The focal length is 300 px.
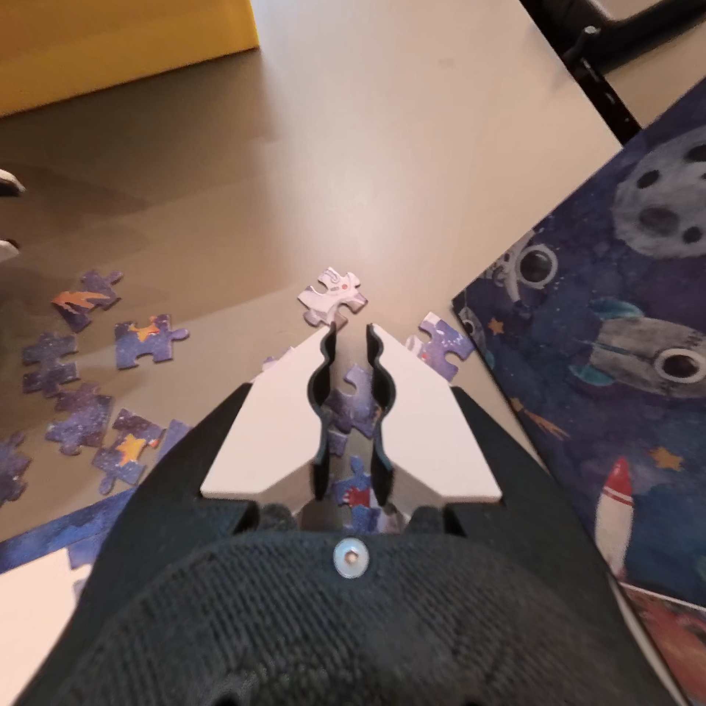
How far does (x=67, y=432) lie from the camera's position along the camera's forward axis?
0.160 m

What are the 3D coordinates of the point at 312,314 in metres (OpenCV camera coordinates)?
(-0.023, -0.022, 0.169)

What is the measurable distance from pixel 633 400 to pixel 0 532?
0.955 feet

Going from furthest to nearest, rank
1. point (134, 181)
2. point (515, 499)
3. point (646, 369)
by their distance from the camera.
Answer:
point (134, 181)
point (646, 369)
point (515, 499)

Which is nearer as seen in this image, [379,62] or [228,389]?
[228,389]

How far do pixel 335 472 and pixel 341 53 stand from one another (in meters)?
0.279

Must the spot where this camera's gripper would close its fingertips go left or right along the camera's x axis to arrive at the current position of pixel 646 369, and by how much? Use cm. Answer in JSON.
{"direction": "right", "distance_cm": 9.7}

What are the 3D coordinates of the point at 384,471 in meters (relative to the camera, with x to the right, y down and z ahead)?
(0.008, 0.029, 0.074)

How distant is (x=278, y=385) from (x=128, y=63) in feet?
0.858

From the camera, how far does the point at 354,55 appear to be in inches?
8.23

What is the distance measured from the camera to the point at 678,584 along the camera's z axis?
0.112m

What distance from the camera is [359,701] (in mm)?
37

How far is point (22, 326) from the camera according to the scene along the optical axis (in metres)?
0.174

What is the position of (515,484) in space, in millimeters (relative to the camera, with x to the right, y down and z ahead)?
(36, 29, 66)

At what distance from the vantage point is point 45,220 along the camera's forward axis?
7.43 inches

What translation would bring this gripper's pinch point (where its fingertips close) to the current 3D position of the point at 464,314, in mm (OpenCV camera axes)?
(60, -6, 6)

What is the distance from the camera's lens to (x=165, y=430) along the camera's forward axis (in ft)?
0.523

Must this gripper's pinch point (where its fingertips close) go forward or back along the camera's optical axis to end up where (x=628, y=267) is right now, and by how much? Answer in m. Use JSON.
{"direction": "back", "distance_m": 0.059}

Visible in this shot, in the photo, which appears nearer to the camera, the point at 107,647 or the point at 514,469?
the point at 107,647

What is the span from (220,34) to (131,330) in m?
0.205

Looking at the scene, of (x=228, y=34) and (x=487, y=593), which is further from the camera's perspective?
(x=228, y=34)

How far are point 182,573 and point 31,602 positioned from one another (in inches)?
7.09

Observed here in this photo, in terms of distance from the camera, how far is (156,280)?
0.178 meters

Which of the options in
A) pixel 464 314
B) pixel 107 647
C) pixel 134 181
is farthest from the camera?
pixel 134 181

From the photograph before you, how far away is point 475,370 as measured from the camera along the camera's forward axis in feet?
0.525

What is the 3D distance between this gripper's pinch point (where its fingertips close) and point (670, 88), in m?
0.264

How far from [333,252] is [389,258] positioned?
0.034m
